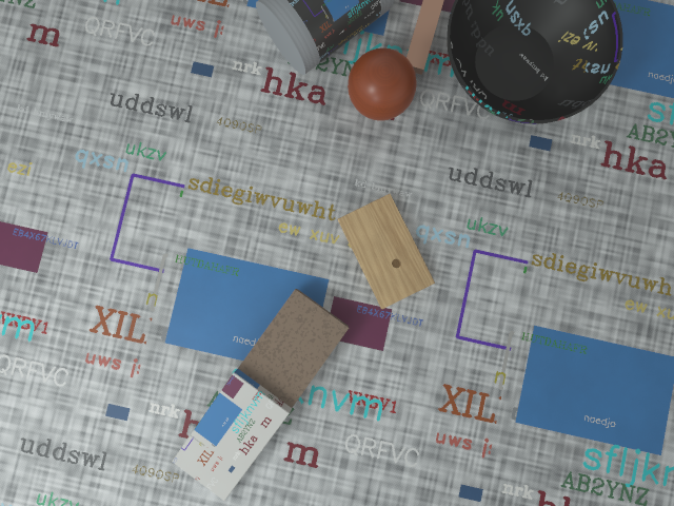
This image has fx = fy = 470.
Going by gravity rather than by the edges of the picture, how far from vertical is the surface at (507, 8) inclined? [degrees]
48
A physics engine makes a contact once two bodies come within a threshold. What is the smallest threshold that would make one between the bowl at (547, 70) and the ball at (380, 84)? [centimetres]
2.9
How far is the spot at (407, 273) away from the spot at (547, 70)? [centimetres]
22.1
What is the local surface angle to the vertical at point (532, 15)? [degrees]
49
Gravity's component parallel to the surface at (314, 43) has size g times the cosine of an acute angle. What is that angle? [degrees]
32
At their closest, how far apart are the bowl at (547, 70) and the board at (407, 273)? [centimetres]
10.0
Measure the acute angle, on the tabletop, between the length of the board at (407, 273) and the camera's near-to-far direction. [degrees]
26
